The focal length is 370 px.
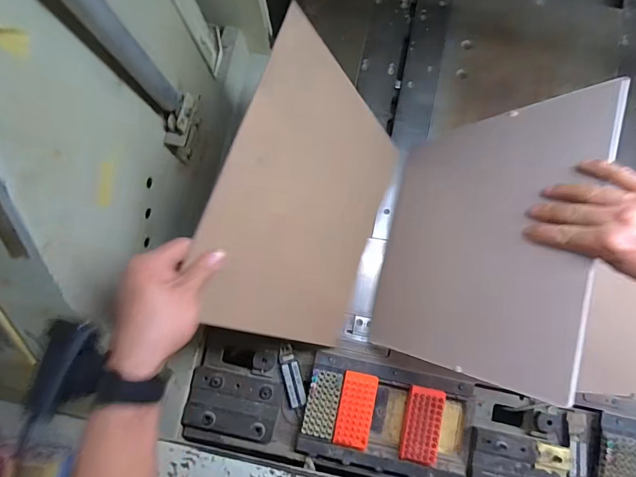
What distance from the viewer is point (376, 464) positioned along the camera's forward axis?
57.9 cm

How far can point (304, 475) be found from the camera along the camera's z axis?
53.4cm

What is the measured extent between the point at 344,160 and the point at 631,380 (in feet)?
1.945

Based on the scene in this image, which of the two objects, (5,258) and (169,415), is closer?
(5,258)

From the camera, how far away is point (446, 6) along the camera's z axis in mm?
734

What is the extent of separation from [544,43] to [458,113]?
0.245 metres

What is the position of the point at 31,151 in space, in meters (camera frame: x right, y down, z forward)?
(-0.234, -0.071, 0.312)

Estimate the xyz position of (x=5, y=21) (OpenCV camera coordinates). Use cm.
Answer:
(-22.0, -15.3, 27.4)

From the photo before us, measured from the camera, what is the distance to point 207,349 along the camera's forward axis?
658 millimetres

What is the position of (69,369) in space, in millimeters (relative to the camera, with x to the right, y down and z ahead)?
(-198, 105, 297)

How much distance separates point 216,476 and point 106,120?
49.7 cm

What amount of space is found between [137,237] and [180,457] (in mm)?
336

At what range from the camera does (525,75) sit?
71.0 centimetres

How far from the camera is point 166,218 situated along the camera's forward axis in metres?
0.545

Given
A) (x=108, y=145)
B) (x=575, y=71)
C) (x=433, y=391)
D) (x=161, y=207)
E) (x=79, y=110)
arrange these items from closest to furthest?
(x=79, y=110), (x=108, y=145), (x=161, y=207), (x=433, y=391), (x=575, y=71)

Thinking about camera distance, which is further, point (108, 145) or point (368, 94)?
point (368, 94)

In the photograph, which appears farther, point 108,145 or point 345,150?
point 345,150

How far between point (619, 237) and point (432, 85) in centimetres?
48.2

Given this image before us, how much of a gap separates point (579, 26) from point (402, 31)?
0.352m

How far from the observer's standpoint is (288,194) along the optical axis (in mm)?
463

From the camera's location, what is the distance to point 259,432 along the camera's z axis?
60.3cm

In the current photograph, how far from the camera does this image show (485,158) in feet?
1.839

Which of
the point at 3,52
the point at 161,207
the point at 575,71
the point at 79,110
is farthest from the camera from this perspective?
the point at 575,71
